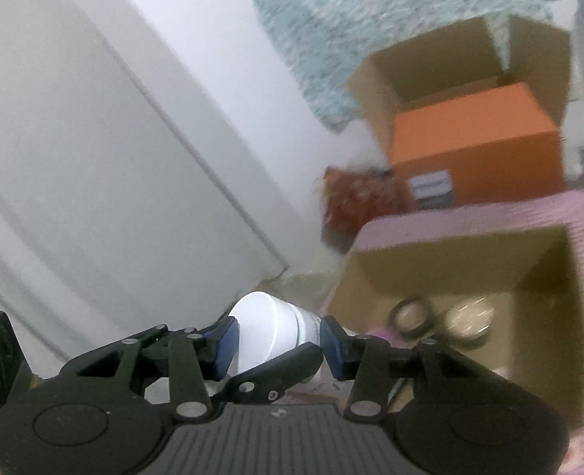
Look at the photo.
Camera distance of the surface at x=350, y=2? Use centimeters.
92.4 centimeters.

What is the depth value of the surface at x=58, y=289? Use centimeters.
76.7 centimeters.

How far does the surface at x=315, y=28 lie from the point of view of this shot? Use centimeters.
106.9 centimeters.

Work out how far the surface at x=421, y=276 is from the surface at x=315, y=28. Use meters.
1.179 meters.

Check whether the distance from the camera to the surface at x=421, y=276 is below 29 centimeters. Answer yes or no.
No.

